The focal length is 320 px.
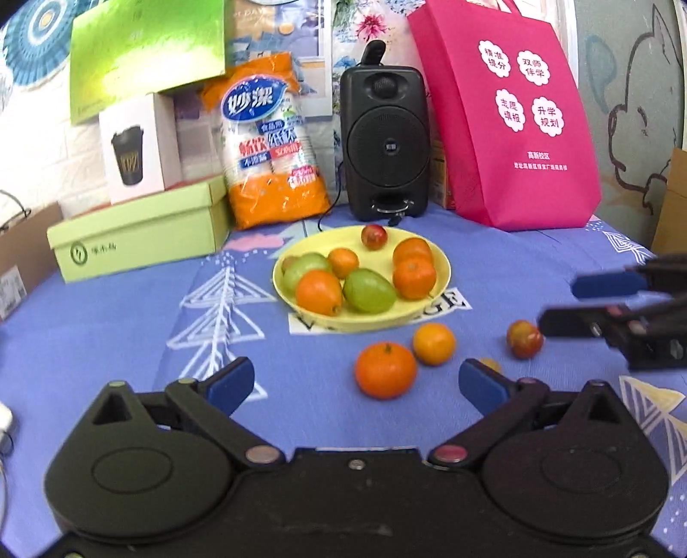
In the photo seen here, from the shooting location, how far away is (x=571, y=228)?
0.447m

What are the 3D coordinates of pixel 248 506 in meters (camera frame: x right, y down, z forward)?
(-0.018, 0.038, 0.043)

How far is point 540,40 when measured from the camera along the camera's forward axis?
388 millimetres

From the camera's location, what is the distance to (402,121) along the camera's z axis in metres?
0.400

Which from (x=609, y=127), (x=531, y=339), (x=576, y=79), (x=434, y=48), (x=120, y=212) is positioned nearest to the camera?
(x=531, y=339)

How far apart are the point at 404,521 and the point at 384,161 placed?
0.437m

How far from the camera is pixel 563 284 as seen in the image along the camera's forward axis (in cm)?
31.4

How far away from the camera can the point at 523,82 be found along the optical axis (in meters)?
0.403

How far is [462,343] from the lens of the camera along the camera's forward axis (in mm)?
249

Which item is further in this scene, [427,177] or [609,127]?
[609,127]

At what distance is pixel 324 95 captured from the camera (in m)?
0.471

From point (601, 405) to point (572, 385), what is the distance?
0.524ft

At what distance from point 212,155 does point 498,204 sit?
45.5 cm

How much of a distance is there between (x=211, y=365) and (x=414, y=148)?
375mm

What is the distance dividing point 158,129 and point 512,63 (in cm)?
56.3

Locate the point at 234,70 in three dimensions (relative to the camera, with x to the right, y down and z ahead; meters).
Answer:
(-0.179, -0.316, 0.373)

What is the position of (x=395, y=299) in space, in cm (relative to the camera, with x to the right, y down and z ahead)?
(3.9, 1.6, 30.2)

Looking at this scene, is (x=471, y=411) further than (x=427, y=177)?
No

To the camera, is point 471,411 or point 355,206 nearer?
point 471,411

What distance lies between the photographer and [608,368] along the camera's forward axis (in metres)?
0.197

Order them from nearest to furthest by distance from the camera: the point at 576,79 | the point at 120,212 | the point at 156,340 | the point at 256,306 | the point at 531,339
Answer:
the point at 531,339, the point at 156,340, the point at 256,306, the point at 120,212, the point at 576,79

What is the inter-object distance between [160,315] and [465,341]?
0.288 meters

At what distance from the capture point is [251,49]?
402 millimetres
